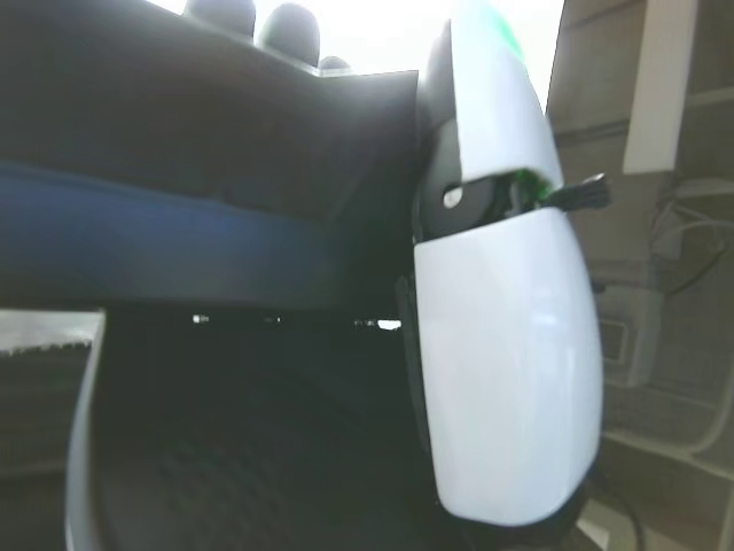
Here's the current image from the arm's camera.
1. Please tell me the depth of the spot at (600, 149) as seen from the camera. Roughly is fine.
2.1 metres.
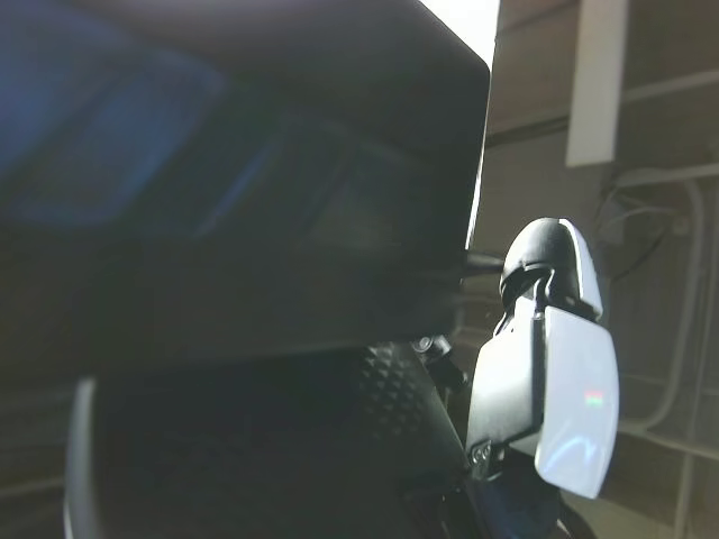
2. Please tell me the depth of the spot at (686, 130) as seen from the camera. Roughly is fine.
1.8 metres.
